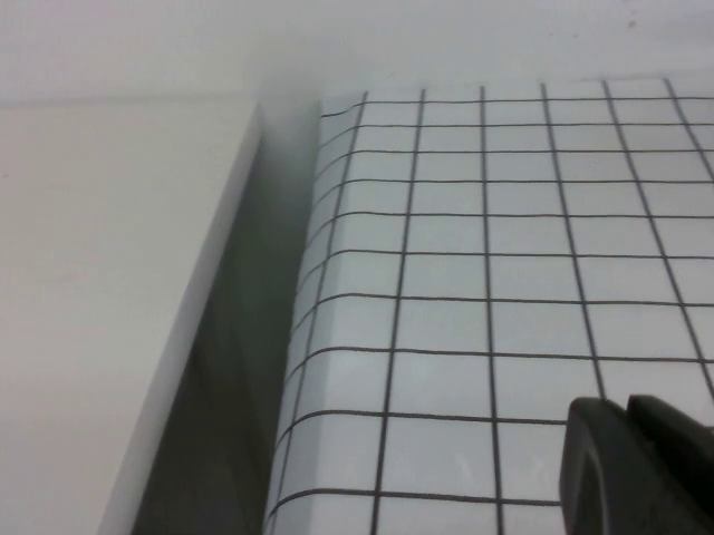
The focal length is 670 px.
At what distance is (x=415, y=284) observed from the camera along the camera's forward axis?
376 millimetres

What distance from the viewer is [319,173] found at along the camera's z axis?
503 mm

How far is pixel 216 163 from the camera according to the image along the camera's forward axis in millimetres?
497

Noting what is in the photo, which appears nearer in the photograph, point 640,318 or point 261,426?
point 640,318

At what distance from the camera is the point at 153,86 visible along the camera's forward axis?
570mm

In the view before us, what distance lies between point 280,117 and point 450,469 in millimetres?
385

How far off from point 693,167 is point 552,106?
120 mm

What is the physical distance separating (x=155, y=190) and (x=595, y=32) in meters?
0.358

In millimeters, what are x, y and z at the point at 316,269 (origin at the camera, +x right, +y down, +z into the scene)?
(-22, -4, 405)

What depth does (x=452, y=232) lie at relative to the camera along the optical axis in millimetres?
411

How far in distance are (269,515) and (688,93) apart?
453 millimetres

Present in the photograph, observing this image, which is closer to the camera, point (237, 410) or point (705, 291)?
point (705, 291)

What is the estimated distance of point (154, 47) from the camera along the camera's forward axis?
550 millimetres

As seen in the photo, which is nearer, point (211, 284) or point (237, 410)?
point (211, 284)

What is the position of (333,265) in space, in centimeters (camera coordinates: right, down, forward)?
(-1.2, -0.6, 39.9)

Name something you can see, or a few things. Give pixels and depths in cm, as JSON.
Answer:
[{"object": "white block", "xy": [112, 279], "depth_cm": 39.9}]

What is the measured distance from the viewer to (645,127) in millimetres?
494

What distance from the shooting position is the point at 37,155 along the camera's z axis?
520mm
